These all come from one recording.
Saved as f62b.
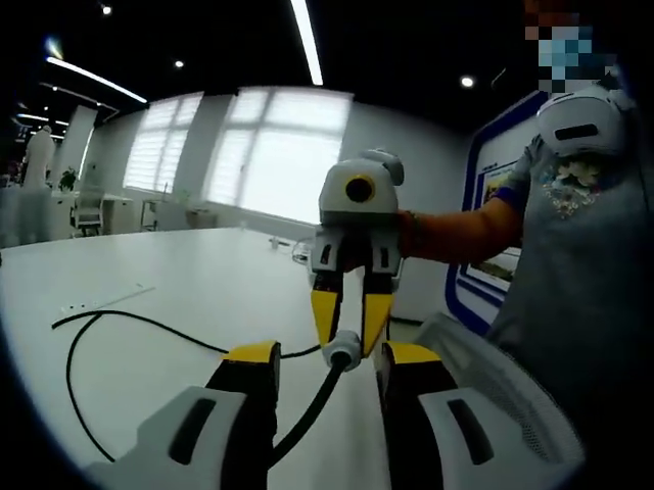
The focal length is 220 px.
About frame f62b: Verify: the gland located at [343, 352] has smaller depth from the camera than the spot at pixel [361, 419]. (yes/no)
yes
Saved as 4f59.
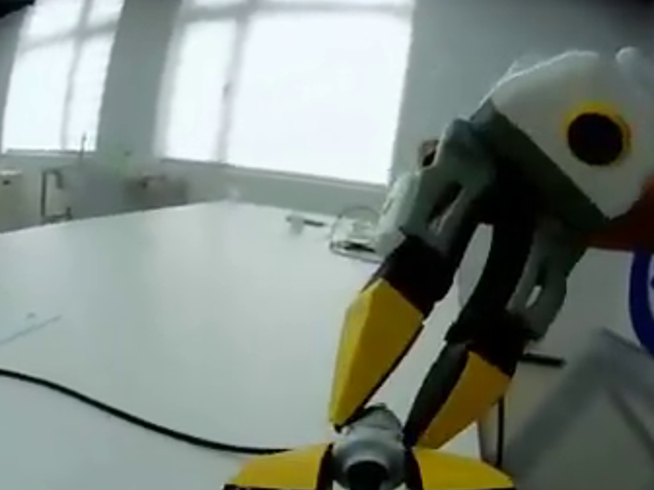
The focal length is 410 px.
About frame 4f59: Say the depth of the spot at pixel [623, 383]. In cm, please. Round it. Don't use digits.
twenty-four centimetres
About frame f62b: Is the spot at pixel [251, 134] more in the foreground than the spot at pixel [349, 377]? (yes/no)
no
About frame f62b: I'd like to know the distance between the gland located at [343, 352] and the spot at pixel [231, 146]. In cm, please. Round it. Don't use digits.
three hundred twenty-eight centimetres
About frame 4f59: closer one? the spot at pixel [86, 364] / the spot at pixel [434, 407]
the spot at pixel [434, 407]
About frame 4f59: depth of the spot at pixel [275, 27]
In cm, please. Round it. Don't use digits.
two hundred sixty-four centimetres
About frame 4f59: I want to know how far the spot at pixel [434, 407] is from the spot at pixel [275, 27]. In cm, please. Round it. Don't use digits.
three hundred centimetres
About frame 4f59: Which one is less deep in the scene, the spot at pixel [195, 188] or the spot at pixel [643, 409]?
the spot at pixel [643, 409]
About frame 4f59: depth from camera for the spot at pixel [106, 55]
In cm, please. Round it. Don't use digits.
three hundred seventeen centimetres
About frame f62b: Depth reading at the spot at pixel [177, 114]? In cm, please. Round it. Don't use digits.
two hundred seventy-five centimetres
